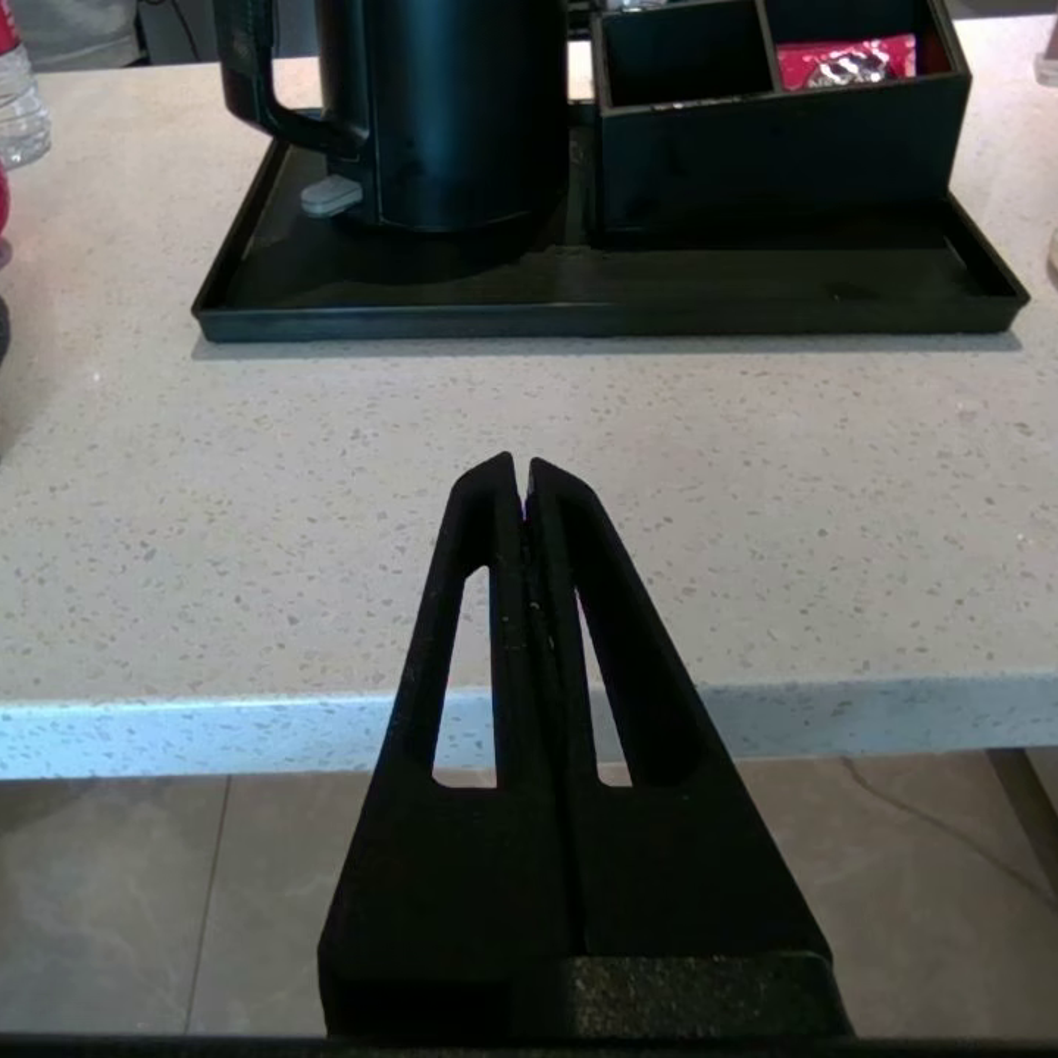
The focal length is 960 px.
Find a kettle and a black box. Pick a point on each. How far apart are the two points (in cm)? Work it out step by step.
Kettle: at (441, 127), depth ≈ 47.9 cm
Black box: at (728, 152), depth ≈ 47.2 cm
Gap in the image plane ≈ 14.3 cm
Depth gap = 47.9 - 47.2 = 0.7 cm
Distance = √(gap in the image plane² + depth gap²) = √(14.3² + 0.7²) = 14.3 cm
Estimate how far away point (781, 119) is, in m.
0.458
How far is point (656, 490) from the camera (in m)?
0.368
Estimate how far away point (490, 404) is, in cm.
41.2
